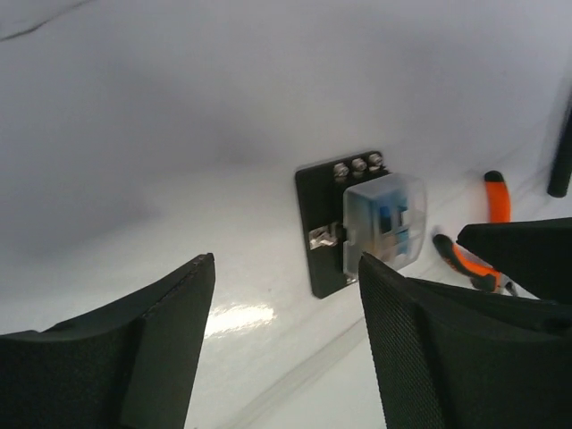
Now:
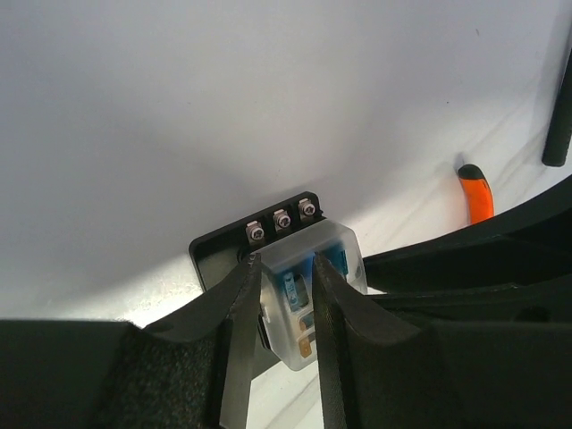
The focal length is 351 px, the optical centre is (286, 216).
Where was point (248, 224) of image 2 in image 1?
[336, 165]
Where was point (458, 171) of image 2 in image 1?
[484, 175]
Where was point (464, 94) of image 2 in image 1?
[489, 118]
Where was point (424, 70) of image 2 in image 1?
[462, 91]
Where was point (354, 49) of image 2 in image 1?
[418, 64]
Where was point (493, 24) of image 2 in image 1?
[513, 71]
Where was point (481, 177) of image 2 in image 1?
[500, 182]
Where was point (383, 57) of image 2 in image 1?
[436, 75]
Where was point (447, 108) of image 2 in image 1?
[476, 125]
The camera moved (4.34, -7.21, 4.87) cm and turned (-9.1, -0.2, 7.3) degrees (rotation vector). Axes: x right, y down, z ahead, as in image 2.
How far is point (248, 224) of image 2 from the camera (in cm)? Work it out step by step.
Same point in image 1: (336, 165)
Lens distortion: small
Corrected for the turn = (336, 165) rotated by (9.1, 0.2, -7.3) degrees = (328, 100)
Disparity in y = 100 - 224 = -124 px
Pixels from centre = 100 - 216 = -116 px
Depth = (focal length · move down - pixels from centre · move ahead) / disparity = (351 · (-7.21) - (-116) · 4.87) / (-124) = (-2530.71 - (-564.92)) / (-124) = -1965.79 / (-124) = 15.9 cm
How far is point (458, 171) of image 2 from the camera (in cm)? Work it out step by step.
Same point in image 1: (484, 175)
Lens distortion: small
Corrected for the turn = (484, 175) rotated by (9.1, 0.2, -7.3) degrees = (482, 91)
Disparity in y = 91 - 171 = -80 px
Pixels from centre = 91 - 216 = -125 px
Depth = (focal length · move down - pixels from centre · move ahead) / disparity = (351 · (-7.21) - (-125) · 4.87) / (-80) = (-2530.71 - (-608.75)) / (-80) = -1921.96 / (-80) = 24.0 cm
